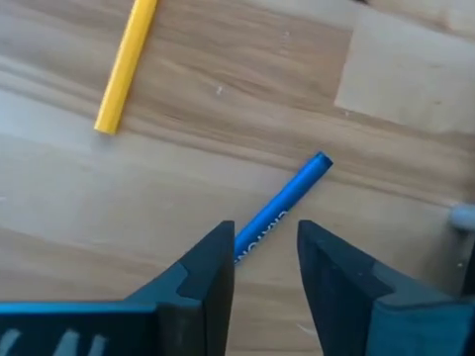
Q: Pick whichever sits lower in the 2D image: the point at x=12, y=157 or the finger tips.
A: the finger tips
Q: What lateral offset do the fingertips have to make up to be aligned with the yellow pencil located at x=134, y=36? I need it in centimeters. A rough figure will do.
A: left 5 cm
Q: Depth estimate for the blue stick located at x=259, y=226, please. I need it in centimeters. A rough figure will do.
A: around 13 cm
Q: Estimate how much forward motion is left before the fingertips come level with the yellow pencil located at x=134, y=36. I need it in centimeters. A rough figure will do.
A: around 3 cm
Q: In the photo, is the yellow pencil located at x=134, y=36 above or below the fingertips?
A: above
